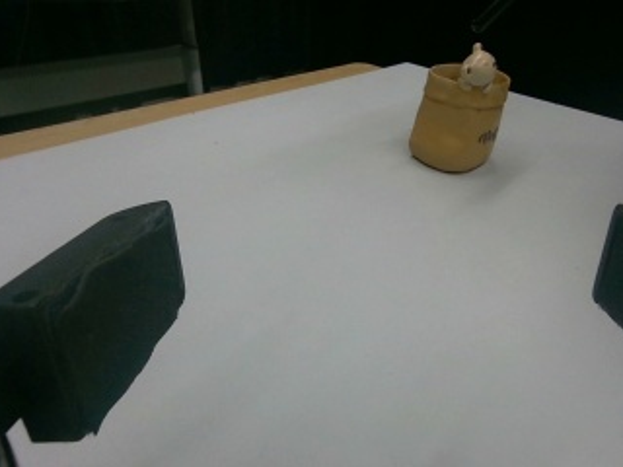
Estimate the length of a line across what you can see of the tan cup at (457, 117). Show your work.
True size ≈ 7.0 cm
Endpoints: (420, 107), (497, 128)
Size in pixels = √((497 - 420)² + (128 - 107)²) = 80 px
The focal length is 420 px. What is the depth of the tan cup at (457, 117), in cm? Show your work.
Depth = focal length × true size / size in pixels = 420 × 7.0 / 80 = 36.8 cm
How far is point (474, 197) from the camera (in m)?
0.352
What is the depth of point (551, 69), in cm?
83.2
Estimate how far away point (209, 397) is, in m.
0.183
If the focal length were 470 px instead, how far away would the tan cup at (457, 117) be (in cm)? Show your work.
Depth = focal length × true size / size in pixels = 470 × 7.0 / 80 = 41.1 cm
